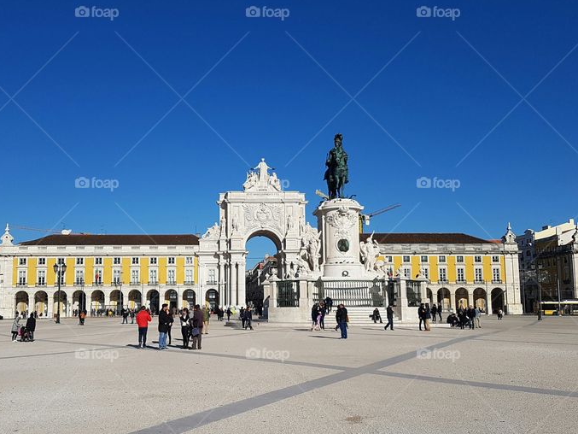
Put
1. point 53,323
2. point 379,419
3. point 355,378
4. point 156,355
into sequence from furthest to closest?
point 53,323 → point 156,355 → point 355,378 → point 379,419

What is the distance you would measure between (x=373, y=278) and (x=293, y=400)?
23.5m

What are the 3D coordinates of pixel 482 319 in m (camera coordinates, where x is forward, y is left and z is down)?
(47.91, -15.62, 8.37)

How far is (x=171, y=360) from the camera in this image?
1295cm

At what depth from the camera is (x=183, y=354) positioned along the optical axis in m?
14.5

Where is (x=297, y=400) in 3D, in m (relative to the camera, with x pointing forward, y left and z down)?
(7.70, -0.11, 2.45)

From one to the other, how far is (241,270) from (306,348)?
64.1 metres

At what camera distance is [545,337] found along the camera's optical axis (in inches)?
882

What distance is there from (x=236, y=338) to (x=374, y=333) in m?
5.58

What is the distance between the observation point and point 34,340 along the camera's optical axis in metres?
20.7

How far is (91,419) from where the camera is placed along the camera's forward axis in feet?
21.3

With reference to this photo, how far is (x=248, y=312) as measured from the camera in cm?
2752

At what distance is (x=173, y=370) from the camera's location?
36.3 ft

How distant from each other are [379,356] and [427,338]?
7.14 metres

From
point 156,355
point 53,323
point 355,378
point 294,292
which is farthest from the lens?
point 53,323

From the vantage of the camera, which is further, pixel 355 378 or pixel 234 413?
pixel 355 378

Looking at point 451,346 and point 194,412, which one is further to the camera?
point 451,346

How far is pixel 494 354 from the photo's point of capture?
1419 centimetres

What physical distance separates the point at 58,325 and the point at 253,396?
109ft

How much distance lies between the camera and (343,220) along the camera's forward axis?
31630 millimetres

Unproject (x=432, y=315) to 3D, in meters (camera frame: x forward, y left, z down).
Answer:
(41.42, -10.04, 6.97)

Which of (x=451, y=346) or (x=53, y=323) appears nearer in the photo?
(x=451, y=346)

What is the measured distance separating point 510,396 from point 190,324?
10.6m
